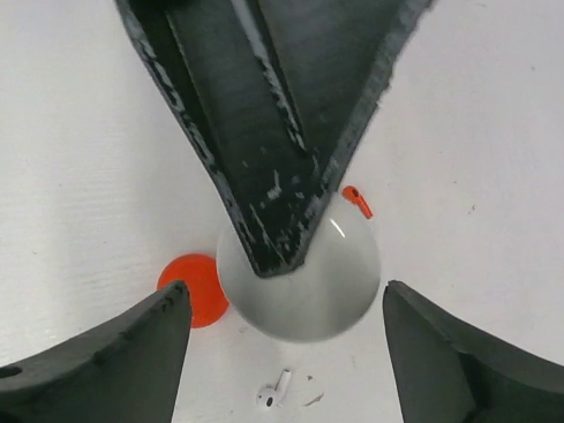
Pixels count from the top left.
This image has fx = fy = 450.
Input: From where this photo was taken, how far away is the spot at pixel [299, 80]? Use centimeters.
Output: 10.1 cm
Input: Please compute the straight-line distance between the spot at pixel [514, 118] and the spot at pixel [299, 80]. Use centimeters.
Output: 40.2 cm
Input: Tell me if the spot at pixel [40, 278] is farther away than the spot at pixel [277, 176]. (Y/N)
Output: Y
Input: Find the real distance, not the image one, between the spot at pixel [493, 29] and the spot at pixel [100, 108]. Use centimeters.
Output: 37.6 cm
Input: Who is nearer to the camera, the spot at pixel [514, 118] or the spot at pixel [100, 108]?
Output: the spot at pixel [100, 108]
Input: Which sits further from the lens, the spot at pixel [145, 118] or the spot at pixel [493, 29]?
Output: the spot at pixel [493, 29]
